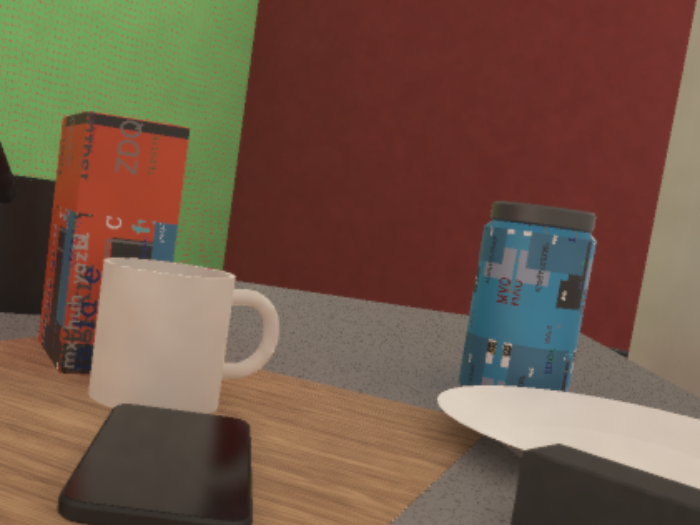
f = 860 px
Check whether the distance from the camera to the jar at x=527, y=296 is below 160 cm. Answer: Yes
In the actual world, the phone at x=165, y=475 is how far from the jar at x=527, y=296? In centimeters, please. Leave out the unit. Answer: 36.3
How far away from the viewer does the phone at x=165, y=475 sit? In centimeters, please. Leave out the unit. Answer: 34.1
